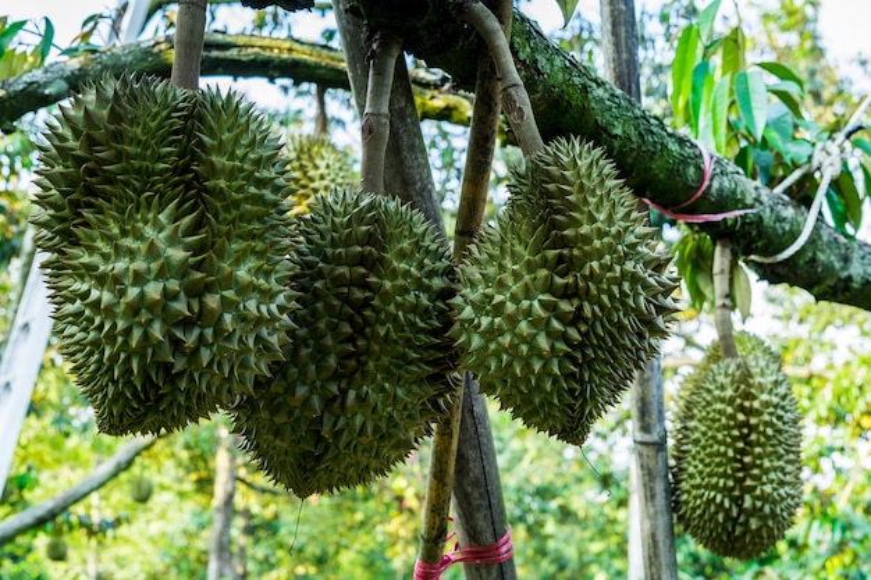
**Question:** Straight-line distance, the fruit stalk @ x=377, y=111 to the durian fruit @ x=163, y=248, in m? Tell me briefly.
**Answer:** Measured point to point, the fruit stalk @ x=377, y=111 and the durian fruit @ x=163, y=248 are 0.241 m apart.

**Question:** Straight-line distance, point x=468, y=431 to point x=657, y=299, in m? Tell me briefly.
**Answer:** Measured point to point, point x=468, y=431 and point x=657, y=299 are 0.288 m apart.

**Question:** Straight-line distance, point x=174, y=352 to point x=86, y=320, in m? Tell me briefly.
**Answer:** Measured point to point, point x=174, y=352 and point x=86, y=320 are 0.076 m apart.

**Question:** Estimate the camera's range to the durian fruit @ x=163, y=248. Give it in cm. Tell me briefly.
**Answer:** From the viewpoint of this photo, the durian fruit @ x=163, y=248 is 93.7 cm away.

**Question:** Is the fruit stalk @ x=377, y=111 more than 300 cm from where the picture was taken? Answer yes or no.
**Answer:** No.

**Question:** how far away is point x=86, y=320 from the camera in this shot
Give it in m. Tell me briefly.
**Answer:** Point x=86, y=320 has a depth from the camera of 0.948 m.

